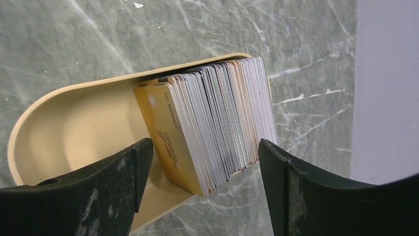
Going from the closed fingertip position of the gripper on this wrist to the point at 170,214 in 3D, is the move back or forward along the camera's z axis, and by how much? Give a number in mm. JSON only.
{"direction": "forward", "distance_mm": 57}

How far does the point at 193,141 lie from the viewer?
0.14 metres

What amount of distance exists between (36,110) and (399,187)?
146 mm

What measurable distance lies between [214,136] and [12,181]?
0.439ft

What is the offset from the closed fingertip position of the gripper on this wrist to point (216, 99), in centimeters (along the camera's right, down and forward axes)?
(0.8, -3.0, 0.0)

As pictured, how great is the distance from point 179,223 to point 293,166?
0.539 feet

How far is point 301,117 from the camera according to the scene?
310 mm

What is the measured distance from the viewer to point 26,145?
12.5 cm

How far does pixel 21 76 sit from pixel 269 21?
240mm

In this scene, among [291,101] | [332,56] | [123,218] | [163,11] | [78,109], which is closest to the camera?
[123,218]

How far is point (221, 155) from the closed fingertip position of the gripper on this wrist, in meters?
0.02

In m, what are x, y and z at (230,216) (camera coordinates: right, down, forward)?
(0.020, 0.118, 0.252)

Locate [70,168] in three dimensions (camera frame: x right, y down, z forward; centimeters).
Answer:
(-10.2, 3.7, 15.0)

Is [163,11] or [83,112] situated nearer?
[83,112]

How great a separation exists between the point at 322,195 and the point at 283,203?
38 mm

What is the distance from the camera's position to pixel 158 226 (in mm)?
200

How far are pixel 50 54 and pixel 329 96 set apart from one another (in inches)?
14.36

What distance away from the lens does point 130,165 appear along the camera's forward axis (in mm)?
113

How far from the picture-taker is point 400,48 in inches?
13.24

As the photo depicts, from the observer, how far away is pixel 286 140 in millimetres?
297

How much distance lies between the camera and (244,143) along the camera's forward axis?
0.17m

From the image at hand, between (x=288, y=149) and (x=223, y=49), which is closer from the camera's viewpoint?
(x=223, y=49)

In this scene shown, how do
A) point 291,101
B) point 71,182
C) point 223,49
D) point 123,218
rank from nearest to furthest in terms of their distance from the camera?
point 71,182 < point 123,218 < point 223,49 < point 291,101

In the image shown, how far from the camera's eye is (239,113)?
163 millimetres

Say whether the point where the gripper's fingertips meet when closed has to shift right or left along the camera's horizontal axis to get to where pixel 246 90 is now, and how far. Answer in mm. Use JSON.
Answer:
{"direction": "right", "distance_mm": 31}

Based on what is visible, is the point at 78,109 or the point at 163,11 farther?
the point at 163,11

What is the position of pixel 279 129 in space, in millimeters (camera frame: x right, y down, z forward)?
(88, 17, 285)
